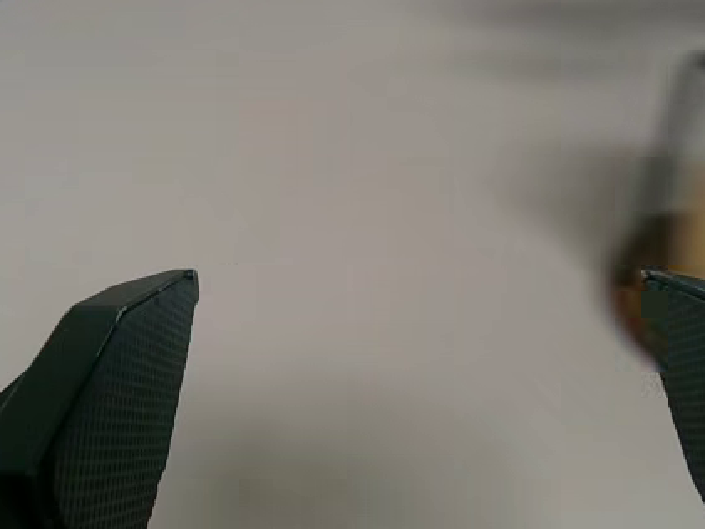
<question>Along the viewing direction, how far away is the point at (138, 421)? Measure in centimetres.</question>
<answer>7.7 cm</answer>
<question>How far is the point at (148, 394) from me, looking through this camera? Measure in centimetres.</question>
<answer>8.1 cm</answer>
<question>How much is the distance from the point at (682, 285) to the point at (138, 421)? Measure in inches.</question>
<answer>2.9 in</answer>
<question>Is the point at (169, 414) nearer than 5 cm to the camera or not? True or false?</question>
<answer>false</answer>
